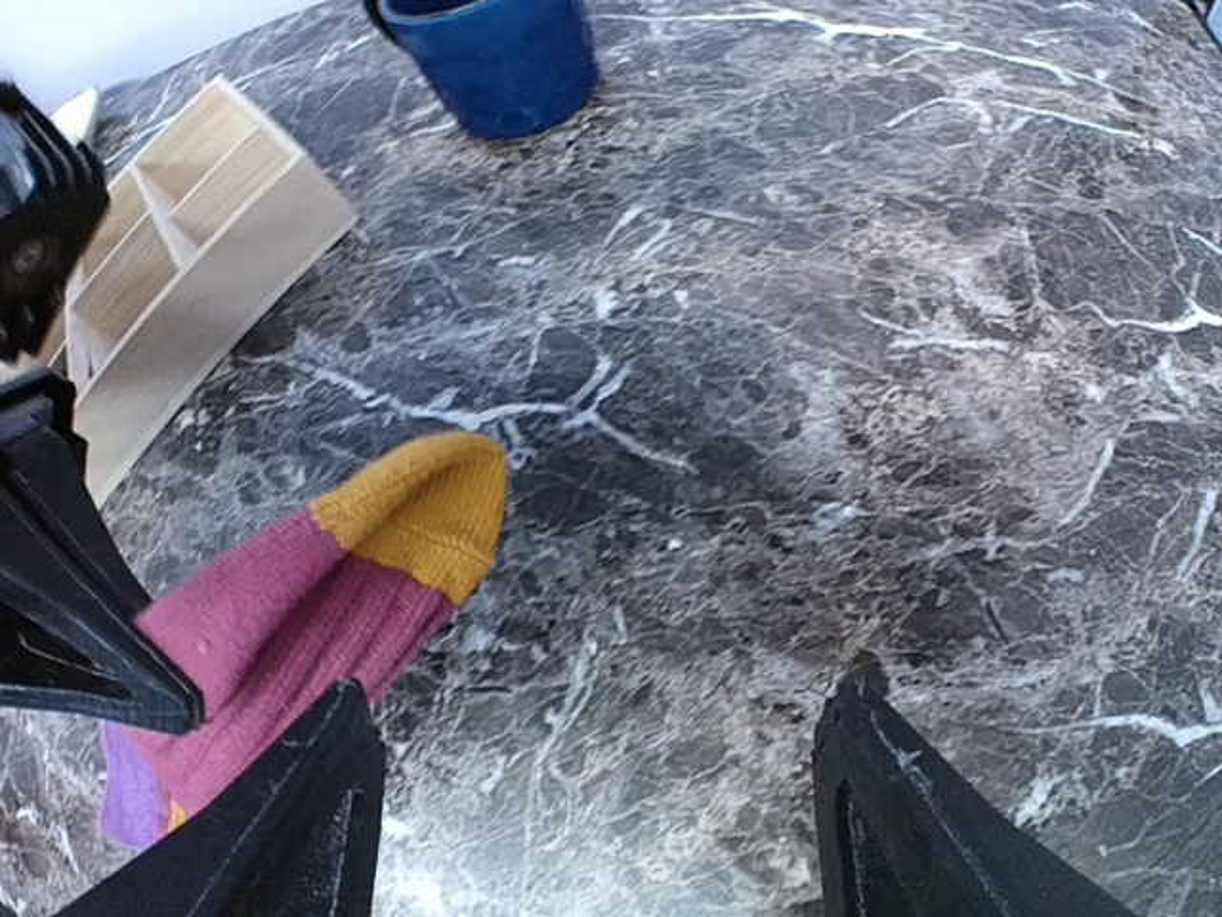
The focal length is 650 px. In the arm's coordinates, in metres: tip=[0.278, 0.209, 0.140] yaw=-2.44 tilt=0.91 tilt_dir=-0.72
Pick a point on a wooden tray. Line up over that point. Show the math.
Wooden tray: at (134, 333)
Spot straight below the gripper: (681, 668)
Error right in the image: about -0.239 m
Error up in the image: about 0.135 m
Image right, in the arm's axes = (cos(yaw), sin(yaw)) = (cos(-2.44), sin(-2.44)) = (-0.764, -0.645)
Image up, in the arm's axes = (-sin(yaw), cos(yaw)) = (0.645, -0.764)
Move = error right * image right + error up * image up = -0.239 * (-0.764, -0.645) + 0.135 * (0.645, -0.764) = (0.270, 0.051) m
Target = tip + move = (0.278, 0.209) + (0.270, 0.051) = (0.548, 0.260) m
Distance to move = sqrt(0.270^2 + 0.051^2) = 0.275 m
Already lined up (within 0.02 m)? 0.275 >= 0.02, so no
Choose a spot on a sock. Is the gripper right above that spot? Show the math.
Sock: at (340, 591)
Spot straight below the gripper: (681, 668)
Error right in the image: about -0.057 m
Error up in the image: about 0.016 m
Image right, in the arm's axes = (cos(yaw), sin(yaw)) = (cos(-2.44), sin(-2.44)) = (-0.764, -0.645)
Image up, in the arm's axes = (-sin(yaw), cos(yaw)) = (0.645, -0.764)
Move = error right * image right + error up * image up = -0.057 * (-0.764, -0.645) + 0.016 * (0.645, -0.764) = (0.054, 0.025) m
Target = tip + move = (0.278, 0.209) + (0.054, 0.025) = (0.332, 0.234) m
Distance to move = sqrt(0.054^2 + 0.025^2) = 0.060 m
Lined up (within 0.02 m)? 0.060 >= 0.02, so no
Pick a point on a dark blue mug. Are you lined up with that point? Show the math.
Dark blue mug: at (510, 67)
Spot straight below the gripper: (681, 668)
Error right in the image: about -0.058 m
Error up in the image: about 0.243 m
Image right, in the arm's axes = (cos(yaw), sin(yaw)) = (cos(-2.44), sin(-2.44)) = (-0.764, -0.645)
Image up, in the arm's axes = (-sin(yaw), cos(yaw)) = (0.645, -0.764)
Move = error right * image right + error up * image up = -0.058 * (-0.764, -0.645) + 0.243 * (0.645, -0.764) = (0.201, -0.148) m
Target = tip + move = (0.278, 0.209) + (0.201, -0.148) = (0.479, 0.061) m
Distance to move = sqrt(0.201^2 + (-0.148)^2) = 0.250 m
Lined up (within 0.02 m)? 0.250 >= 0.02, so no
